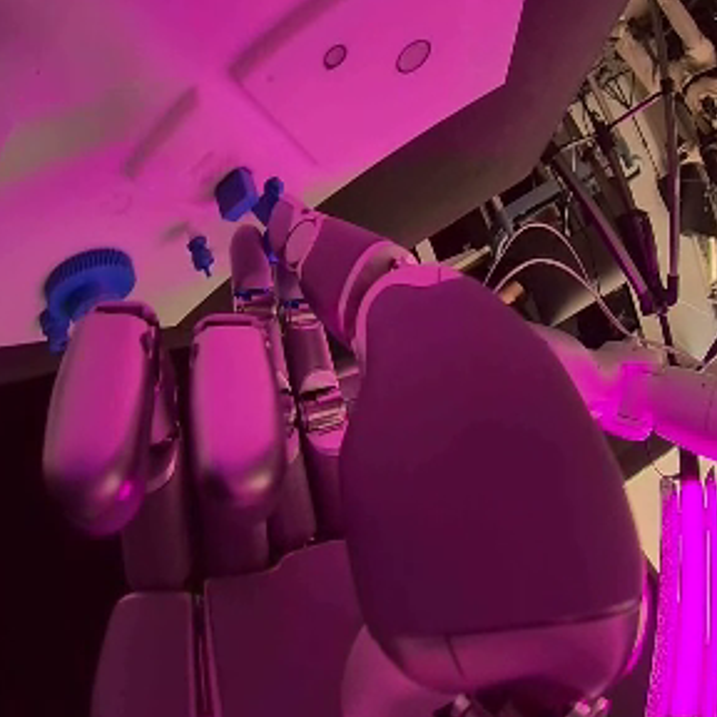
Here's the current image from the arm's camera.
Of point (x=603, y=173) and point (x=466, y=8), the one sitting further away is point (x=603, y=173).
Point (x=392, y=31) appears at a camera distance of 135mm.
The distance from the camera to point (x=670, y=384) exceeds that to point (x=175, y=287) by 73mm.
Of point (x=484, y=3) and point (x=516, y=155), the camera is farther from point (x=516, y=155).
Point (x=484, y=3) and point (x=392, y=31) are 63mm apart.
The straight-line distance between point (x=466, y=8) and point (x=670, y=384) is 472mm.
